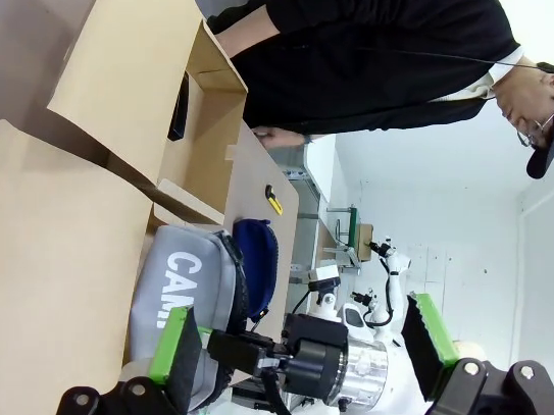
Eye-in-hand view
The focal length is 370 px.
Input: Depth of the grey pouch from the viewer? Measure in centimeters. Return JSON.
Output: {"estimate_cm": 38.8}
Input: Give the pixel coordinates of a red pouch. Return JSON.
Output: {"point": null}
